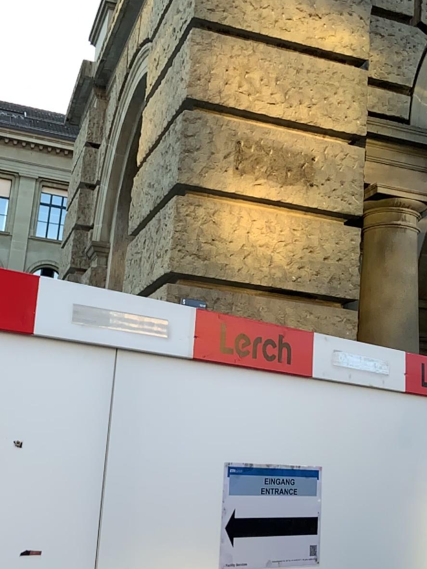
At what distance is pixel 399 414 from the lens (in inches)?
110

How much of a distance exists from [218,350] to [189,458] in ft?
1.04

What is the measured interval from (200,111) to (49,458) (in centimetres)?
294

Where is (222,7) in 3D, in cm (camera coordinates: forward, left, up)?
(454, -5, 164)

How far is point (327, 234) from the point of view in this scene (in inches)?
175

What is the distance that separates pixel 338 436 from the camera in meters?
2.56

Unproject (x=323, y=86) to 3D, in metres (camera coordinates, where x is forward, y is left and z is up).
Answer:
(4.63, -0.66, 1.19)

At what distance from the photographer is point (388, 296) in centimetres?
490

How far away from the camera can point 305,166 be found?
449cm

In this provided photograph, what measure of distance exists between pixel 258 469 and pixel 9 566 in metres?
0.82

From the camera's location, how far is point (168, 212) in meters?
4.26

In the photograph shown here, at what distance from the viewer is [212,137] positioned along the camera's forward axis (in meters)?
4.37

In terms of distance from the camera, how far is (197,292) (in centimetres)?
416

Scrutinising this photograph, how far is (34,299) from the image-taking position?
73.1 inches

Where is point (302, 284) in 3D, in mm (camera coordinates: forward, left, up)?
(4337, -499, -4)

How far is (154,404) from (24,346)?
0.42 metres
